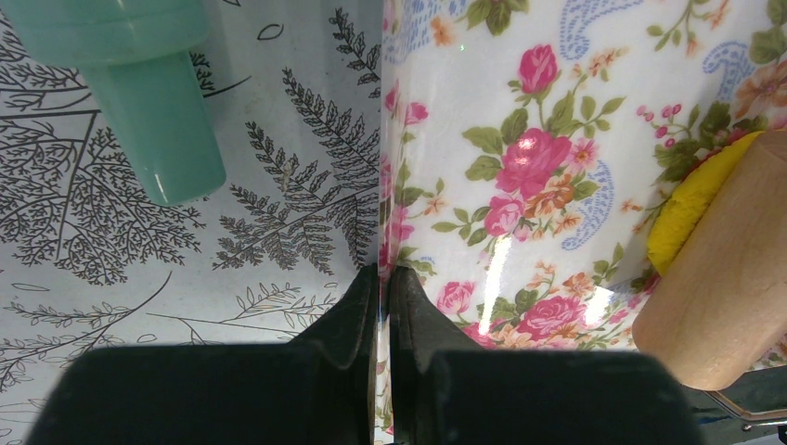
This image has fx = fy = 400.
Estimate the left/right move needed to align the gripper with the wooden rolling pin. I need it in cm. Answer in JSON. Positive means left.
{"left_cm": -11.5}

